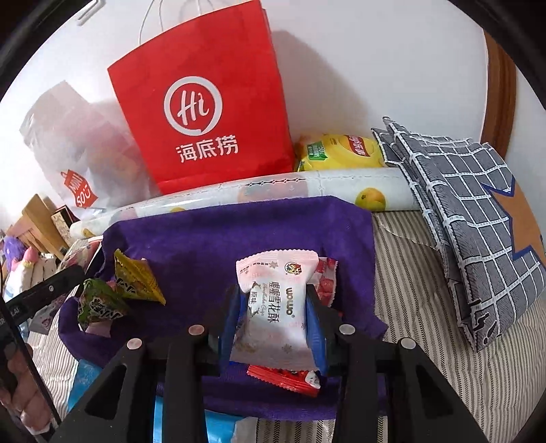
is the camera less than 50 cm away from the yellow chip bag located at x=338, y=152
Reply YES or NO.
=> YES.
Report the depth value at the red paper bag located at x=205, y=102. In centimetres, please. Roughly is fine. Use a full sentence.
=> Seen from the camera, the red paper bag located at x=205, y=102 lies at a depth of 21 cm.
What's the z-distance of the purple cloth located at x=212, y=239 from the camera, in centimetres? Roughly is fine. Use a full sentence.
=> From where the picture was taken, the purple cloth located at x=212, y=239 is about 25 cm away.
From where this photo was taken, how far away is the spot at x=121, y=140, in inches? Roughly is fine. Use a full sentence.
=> In camera coordinates, the spot at x=121, y=140 has a depth of 11 in.
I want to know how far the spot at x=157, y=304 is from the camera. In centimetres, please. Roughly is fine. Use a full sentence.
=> From the viewpoint of this photo, the spot at x=157, y=304 is 19 cm away.
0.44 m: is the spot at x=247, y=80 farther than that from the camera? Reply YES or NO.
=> NO.
